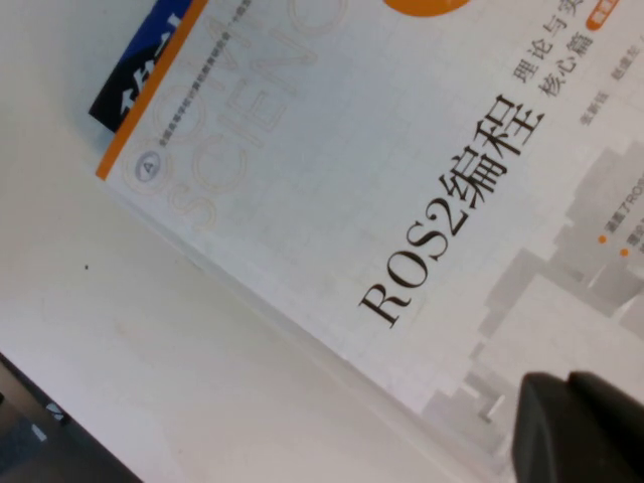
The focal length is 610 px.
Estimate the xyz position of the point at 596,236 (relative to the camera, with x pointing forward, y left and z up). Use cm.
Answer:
(22.7, -10.2, 0.7)

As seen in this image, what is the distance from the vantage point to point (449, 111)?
244mm

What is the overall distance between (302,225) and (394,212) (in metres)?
0.04

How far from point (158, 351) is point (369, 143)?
0.18m

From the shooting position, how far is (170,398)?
344 mm

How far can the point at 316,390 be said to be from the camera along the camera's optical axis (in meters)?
0.32

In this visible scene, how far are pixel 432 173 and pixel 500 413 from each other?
0.315 ft

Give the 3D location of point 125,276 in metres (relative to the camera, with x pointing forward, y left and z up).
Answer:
(0.358, 0.113, -0.012)

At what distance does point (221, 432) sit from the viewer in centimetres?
33.4

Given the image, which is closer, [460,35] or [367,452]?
[460,35]

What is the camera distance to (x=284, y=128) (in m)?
0.26

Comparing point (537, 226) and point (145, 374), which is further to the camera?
point (145, 374)

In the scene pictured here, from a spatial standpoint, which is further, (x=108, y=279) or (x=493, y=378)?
(x=108, y=279)

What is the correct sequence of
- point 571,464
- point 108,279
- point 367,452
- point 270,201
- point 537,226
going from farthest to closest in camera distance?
point 108,279 > point 367,452 > point 270,201 > point 537,226 > point 571,464

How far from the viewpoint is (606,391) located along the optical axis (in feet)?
0.35

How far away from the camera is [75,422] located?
35.9cm

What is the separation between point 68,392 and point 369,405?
0.19 meters

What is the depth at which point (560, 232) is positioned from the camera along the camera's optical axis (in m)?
0.23

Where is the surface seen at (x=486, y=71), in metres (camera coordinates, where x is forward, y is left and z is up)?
(0.241, -0.066, 0.072)

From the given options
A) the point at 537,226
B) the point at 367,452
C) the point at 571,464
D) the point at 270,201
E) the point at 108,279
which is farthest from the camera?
the point at 108,279

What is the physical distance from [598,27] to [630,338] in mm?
116

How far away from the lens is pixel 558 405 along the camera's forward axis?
100mm

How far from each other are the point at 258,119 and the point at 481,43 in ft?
0.32
